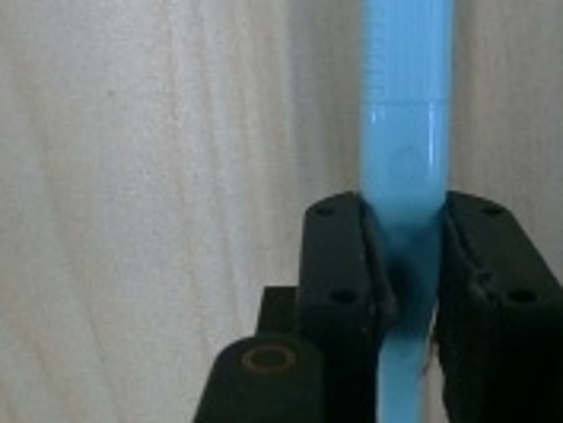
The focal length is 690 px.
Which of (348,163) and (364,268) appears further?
(348,163)

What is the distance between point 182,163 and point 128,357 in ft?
0.122

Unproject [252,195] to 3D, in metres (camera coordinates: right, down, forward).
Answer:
(-0.004, -0.003, 0.117)

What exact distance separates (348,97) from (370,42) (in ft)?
0.094

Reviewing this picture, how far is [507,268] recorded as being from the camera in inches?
2.96

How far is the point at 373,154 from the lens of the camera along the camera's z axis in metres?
0.087

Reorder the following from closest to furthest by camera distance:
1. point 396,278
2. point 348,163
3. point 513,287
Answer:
point 513,287, point 396,278, point 348,163

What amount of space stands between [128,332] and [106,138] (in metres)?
0.035

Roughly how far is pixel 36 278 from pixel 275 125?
1.98 inches

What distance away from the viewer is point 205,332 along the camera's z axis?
124 mm

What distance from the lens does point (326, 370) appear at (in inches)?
2.75

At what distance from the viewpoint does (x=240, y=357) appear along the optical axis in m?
0.069

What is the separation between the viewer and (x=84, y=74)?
115 mm

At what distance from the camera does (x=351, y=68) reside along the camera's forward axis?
0.363ft

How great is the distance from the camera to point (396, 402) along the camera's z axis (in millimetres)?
94

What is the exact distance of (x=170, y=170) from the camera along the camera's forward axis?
0.118m

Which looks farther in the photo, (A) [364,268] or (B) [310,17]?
(B) [310,17]

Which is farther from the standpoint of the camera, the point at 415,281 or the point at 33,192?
the point at 33,192

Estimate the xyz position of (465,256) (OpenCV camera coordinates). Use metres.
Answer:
(0.022, 0.005, 0.080)

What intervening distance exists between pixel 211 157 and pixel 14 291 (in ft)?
0.142

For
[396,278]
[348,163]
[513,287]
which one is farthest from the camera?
[348,163]

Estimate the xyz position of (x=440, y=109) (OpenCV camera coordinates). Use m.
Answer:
(0.020, -0.013, 0.084)

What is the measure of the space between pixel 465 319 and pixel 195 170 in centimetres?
5.7
